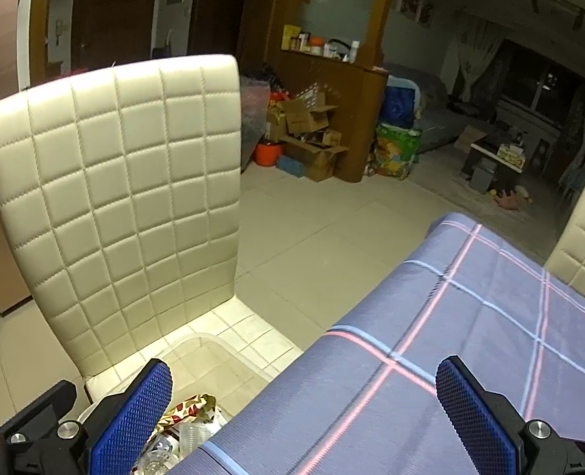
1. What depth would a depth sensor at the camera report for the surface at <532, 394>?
Estimated at 246 mm.
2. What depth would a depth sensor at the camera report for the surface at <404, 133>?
Estimated at 2395 mm.
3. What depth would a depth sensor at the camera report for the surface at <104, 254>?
Estimated at 424 mm.
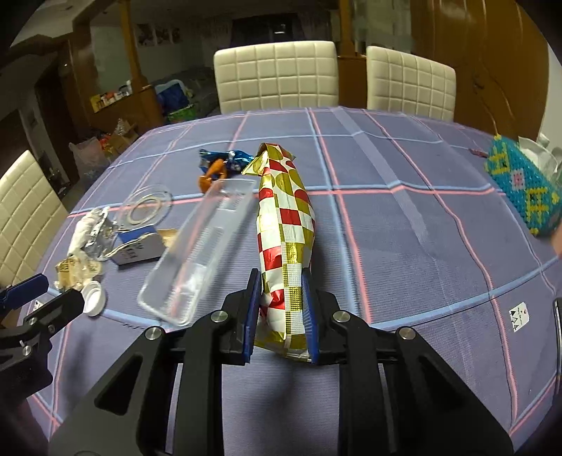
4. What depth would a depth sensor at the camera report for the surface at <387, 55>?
Estimated at 472 mm.
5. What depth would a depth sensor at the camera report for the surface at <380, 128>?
Estimated at 393 mm.
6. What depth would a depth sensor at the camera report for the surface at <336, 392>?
Estimated at 109 mm.
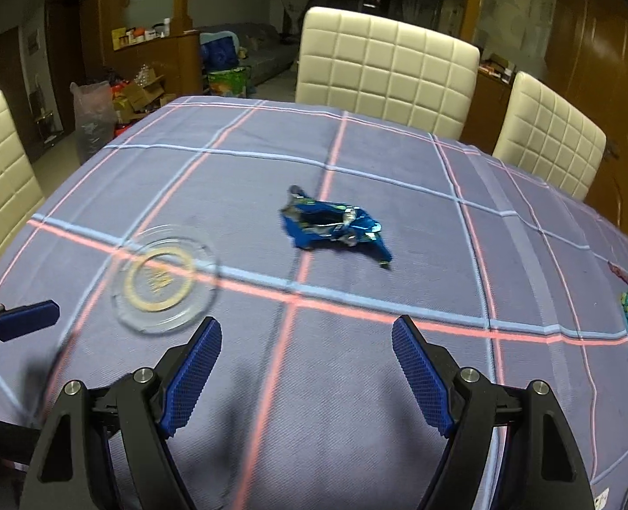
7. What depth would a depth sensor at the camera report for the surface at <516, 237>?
Estimated at 254 mm.
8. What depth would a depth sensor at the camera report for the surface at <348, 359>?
Estimated at 155 mm.
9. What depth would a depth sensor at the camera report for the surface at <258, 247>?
Estimated at 204 mm.
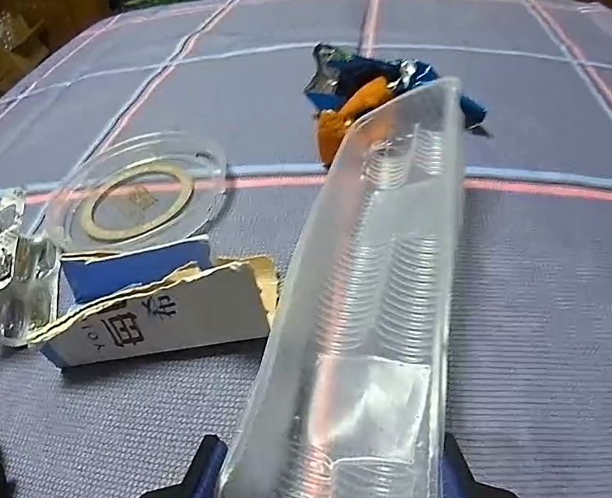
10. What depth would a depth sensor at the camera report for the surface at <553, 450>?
Estimated at 119 mm.
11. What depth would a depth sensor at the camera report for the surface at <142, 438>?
Estimated at 138 mm.
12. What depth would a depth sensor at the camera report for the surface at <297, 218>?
Estimated at 203 mm.
